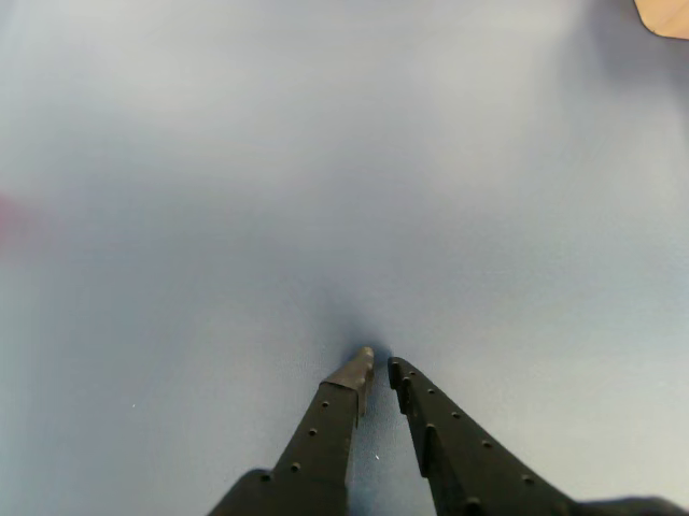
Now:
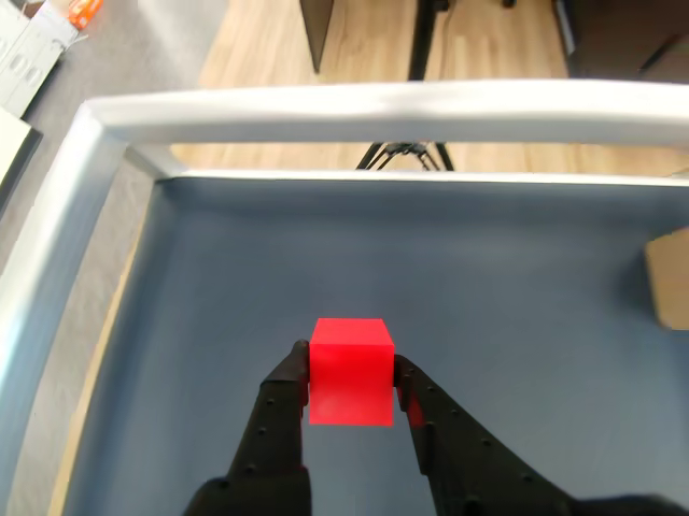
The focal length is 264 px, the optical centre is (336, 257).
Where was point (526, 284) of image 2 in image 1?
out of view
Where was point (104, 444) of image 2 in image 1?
out of view
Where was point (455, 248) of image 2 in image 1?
out of view
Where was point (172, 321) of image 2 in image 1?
out of view
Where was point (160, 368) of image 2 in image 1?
out of view
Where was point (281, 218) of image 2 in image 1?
out of view
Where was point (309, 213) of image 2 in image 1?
out of view
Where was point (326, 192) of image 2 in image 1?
out of view
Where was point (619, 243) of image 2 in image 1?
out of view
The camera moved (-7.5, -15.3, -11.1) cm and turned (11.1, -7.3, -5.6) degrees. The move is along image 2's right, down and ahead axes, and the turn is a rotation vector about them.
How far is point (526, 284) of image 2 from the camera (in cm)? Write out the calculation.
Match in image 1: out of view, so can't triangulate
Depth by eye ≈ 26.1 cm
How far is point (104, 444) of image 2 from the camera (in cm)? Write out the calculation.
Match in image 1: out of view, so can't triangulate
Depth by eye ≈ 26.1 cm
